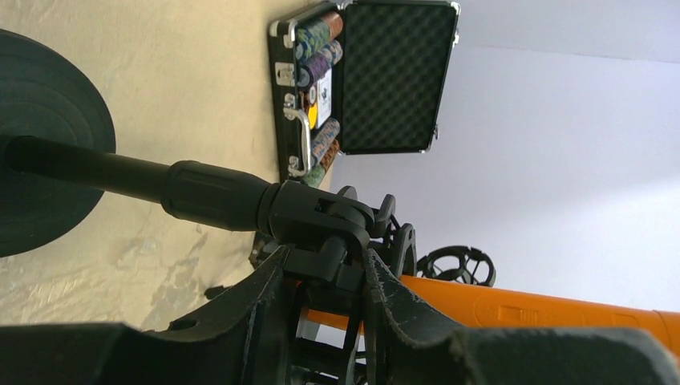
Identify the one closer to the camera: the spot at pixel x=161, y=321 or the spot at pixel x=354, y=350. Answer: the spot at pixel x=354, y=350
Identify the one closer to the camera: the spot at pixel x=98, y=184 or the spot at pixel x=593, y=79. Answer: the spot at pixel x=98, y=184
Identify the one closer to the camera: the spot at pixel x=126, y=180 or the spot at pixel x=210, y=105. Answer: the spot at pixel x=126, y=180
Estimate depth: the spot at pixel x=270, y=220. Give it in metres. Answer: 0.131 meters
